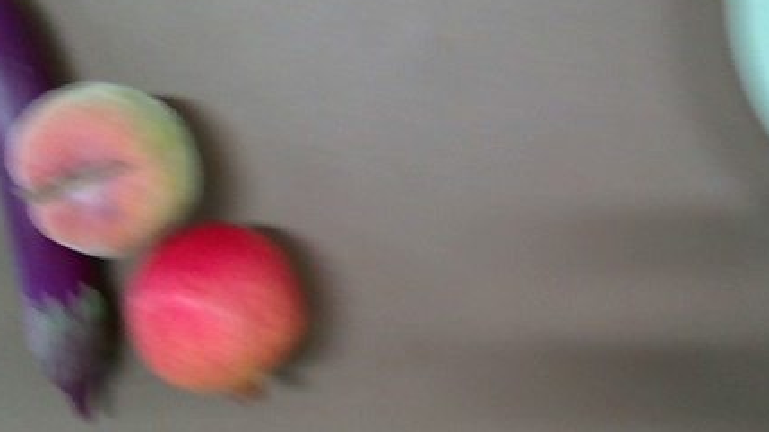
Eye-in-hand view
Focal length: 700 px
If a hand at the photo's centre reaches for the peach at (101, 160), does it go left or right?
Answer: Left
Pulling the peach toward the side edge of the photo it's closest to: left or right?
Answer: Left
